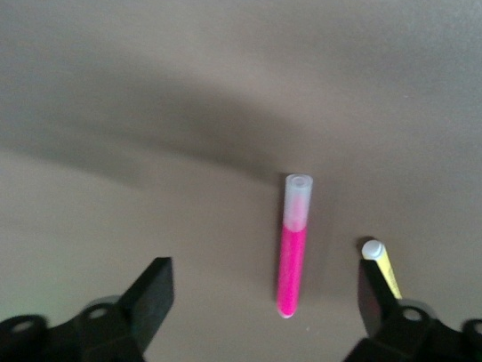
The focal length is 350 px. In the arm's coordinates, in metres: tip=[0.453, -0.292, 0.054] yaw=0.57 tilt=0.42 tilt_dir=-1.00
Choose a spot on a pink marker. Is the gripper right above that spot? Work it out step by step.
Pink marker: at (299, 184)
Spot straight below the gripper: (270, 198)
Gap right in the image ≈ 0.018 m
Gap up in the image ≈ 0.015 m
Image right, in the arm's axes = (cos(yaw), sin(yaw)) = (cos(0.57), sin(0.57)) = (0.842, 0.540)
Image up, in the arm's axes = (-sin(yaw), cos(yaw)) = (-0.540, 0.842)
Move = gap right · image right + gap up · image up = 0.018 · (0.842, 0.540) + 0.015 · (-0.540, 0.842) = (0.007, 0.022) m
New position = tip + move = (0.453, -0.292) + (0.007, 0.022) = (0.460, -0.270) m
Length of the move = √(0.007² + 0.022²) = 0.023 m
Lined up (within 0.02 m)? 0.023 ≥ 0.02, so no
